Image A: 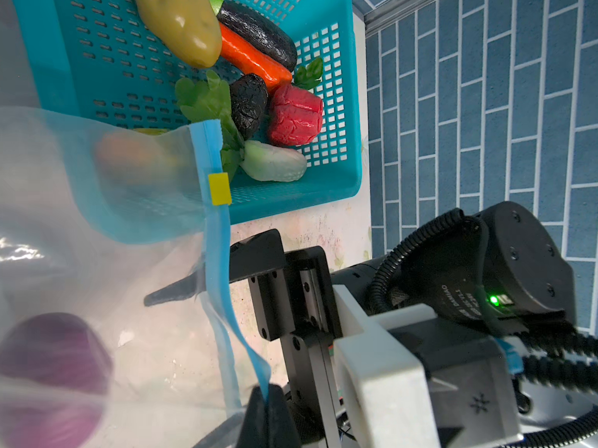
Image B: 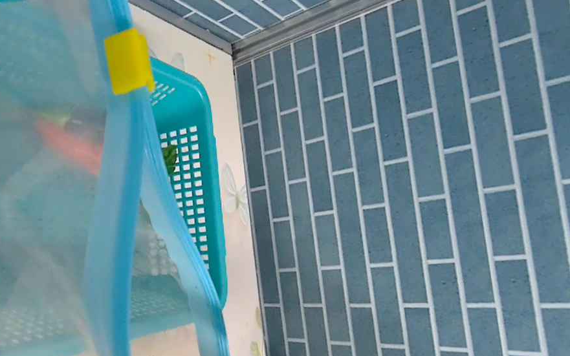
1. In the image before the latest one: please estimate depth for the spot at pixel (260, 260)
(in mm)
144 millimetres
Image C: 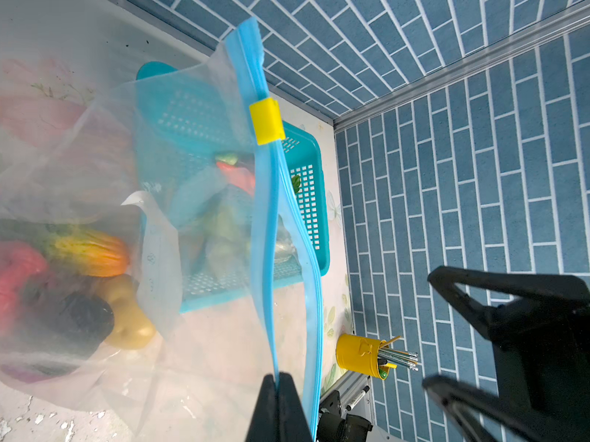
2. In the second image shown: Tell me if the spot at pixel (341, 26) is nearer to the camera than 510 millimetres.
nope
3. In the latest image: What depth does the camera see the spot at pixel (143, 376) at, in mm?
290 millimetres
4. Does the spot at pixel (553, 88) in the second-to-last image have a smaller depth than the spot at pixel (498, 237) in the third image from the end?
nope
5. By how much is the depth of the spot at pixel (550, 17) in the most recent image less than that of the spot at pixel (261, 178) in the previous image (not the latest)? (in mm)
317 millimetres
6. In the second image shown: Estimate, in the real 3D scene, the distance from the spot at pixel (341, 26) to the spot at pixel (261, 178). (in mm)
288 millimetres
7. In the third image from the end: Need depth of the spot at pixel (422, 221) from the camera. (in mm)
708 millimetres
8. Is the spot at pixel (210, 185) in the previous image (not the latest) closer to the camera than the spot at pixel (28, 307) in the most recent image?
nope
